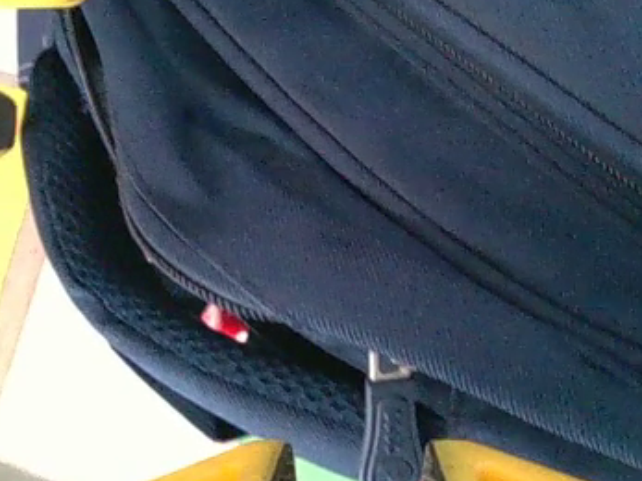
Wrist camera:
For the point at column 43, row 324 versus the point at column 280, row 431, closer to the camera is the point at column 280, row 431.
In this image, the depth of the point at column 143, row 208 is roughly 0.151 m.
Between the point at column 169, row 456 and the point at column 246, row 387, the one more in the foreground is the point at column 246, row 387.
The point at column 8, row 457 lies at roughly 0.287 m from the camera.
